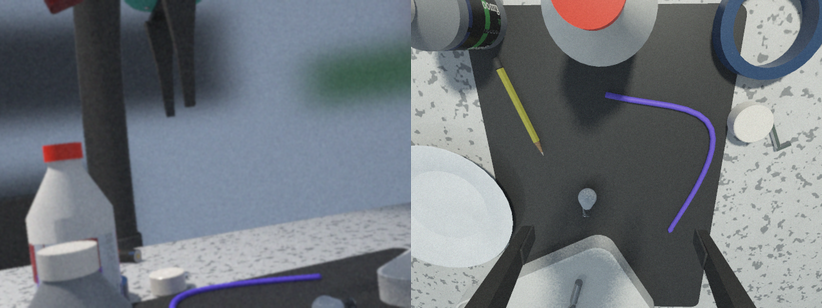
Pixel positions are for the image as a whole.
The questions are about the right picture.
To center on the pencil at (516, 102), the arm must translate left.
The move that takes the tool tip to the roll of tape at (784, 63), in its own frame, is 163 mm to the right, 63 mm up and 173 mm forward.
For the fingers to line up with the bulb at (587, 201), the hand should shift 36 mm to the left.
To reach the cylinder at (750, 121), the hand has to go right.
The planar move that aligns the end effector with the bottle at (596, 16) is 7 mm to the left and 90 mm up.
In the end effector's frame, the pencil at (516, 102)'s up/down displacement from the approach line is 20 mm up.
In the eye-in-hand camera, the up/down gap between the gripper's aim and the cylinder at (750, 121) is 4 mm up.
